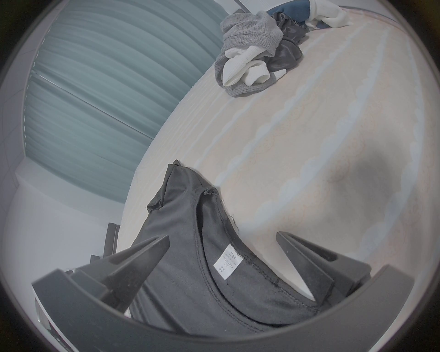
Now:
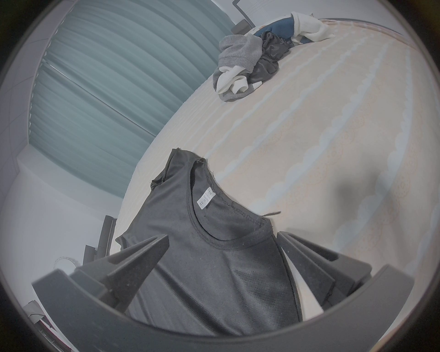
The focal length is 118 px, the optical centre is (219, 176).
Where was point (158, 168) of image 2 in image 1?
[156, 182]
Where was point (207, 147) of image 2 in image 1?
[217, 166]
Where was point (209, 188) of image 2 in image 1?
[230, 243]
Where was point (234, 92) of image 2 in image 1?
[249, 84]
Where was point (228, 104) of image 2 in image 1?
[239, 100]
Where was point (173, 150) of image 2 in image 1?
[170, 165]
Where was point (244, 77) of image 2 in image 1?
[263, 62]
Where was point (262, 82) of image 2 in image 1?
[287, 71]
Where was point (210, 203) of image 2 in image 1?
[234, 269]
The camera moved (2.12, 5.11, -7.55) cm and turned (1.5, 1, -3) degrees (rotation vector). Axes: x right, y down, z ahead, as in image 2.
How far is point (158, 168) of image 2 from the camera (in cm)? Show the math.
Match in image 1: (156, 182)
Lens distortion: too large to triangulate
Depth ≈ 44.8 cm
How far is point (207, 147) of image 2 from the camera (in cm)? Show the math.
Match in image 1: (217, 166)
Lens distortion: small
Without the rotation = (217, 166) rotated by (-1.5, -1, 3) degrees = (215, 169)
Parallax in y = 169 − 147 = 22 px
Pixels from centre = 169 − 176 = -7 px
Depth = (focal length × move down − pixels from centre × move ahead) ÷ parallax = (118 × 5.11 − (-7) × (-7.55)) ÷ 22 = (602.98 − 52.85) ÷ 22 = 550.13 ÷ 22 = 25.0 cm
